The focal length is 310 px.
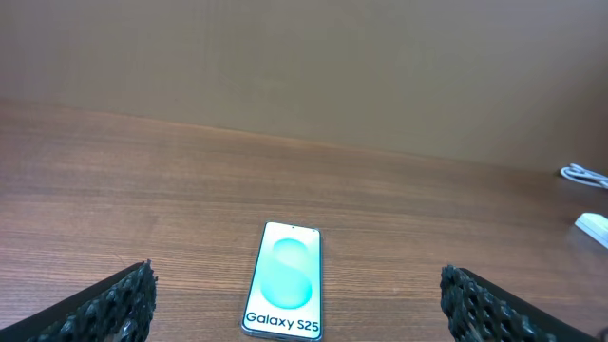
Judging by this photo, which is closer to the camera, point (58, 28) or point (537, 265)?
point (537, 265)

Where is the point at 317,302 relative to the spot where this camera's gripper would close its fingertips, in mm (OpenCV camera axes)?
(14, 90, 198)

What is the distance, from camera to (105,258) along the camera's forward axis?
29.4 centimetres

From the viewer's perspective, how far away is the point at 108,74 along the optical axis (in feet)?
1.74

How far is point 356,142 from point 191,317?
0.49 meters

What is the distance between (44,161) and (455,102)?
0.72m

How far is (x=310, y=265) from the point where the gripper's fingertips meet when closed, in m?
0.25

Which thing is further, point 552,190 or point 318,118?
point 552,190

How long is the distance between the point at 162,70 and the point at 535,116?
0.79 metres

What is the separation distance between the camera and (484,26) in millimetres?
570

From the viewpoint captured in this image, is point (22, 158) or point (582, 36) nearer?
point (22, 158)

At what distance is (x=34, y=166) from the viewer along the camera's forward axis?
15.43 inches

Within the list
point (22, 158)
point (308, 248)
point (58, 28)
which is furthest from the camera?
point (58, 28)

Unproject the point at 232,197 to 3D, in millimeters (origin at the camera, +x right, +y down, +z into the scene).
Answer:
(-98, 34, 420)

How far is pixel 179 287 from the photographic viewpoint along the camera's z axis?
0.28 m

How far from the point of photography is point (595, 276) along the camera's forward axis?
431mm

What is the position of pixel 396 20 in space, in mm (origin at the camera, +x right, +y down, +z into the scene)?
(164, -270, 544)

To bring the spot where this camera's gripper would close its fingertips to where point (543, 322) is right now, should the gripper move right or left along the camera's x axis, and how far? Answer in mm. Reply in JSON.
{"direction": "right", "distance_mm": 50}

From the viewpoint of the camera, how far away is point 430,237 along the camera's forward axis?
0.43 meters

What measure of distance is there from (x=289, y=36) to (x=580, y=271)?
0.57 meters

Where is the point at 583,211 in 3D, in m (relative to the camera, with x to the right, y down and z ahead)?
(0.564, 0.079, 0.616)

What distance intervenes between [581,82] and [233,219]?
2.578 feet

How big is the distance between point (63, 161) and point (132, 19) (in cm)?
25.1

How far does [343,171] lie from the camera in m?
0.55

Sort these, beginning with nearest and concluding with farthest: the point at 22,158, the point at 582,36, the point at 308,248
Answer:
the point at 308,248, the point at 22,158, the point at 582,36

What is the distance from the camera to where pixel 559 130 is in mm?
718

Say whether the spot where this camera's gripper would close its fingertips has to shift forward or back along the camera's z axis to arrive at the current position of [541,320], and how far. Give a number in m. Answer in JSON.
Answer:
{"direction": "back", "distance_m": 0.032}
